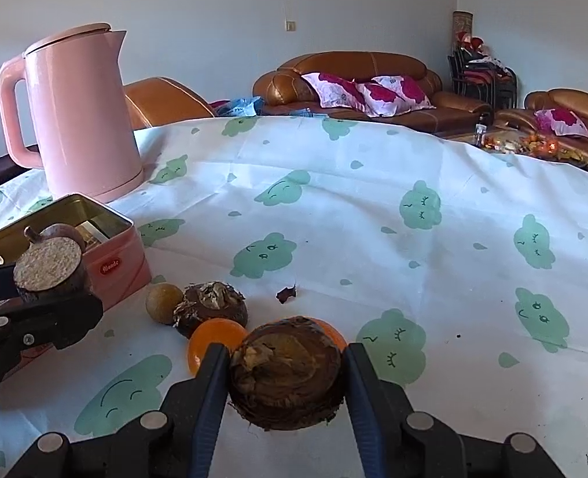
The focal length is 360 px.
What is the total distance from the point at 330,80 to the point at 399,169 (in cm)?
232.0

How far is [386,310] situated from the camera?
0.733ft

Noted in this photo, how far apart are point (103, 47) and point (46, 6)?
2.278m

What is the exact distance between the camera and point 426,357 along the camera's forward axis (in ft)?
0.610

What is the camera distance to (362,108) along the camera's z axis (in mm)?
2379

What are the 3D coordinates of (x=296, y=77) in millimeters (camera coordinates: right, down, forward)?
(26, -1206, 2457)

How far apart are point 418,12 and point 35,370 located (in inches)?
171.71

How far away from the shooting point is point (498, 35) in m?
3.229

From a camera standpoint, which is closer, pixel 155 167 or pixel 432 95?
pixel 155 167

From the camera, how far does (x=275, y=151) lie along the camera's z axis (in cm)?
41.9

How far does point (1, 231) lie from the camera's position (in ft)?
0.847

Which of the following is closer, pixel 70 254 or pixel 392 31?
pixel 70 254

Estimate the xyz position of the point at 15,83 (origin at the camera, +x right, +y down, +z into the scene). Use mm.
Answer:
(-375, -221, 338)

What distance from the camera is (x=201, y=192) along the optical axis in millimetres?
401

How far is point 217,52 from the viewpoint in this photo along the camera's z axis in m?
2.408

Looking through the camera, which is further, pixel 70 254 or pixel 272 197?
pixel 272 197

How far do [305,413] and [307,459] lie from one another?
6.3 cm

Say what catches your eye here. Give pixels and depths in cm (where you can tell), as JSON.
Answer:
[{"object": "brown water chestnut", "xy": [285, 378]}, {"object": "small brown fruit", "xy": [162, 304], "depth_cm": 21.0}]
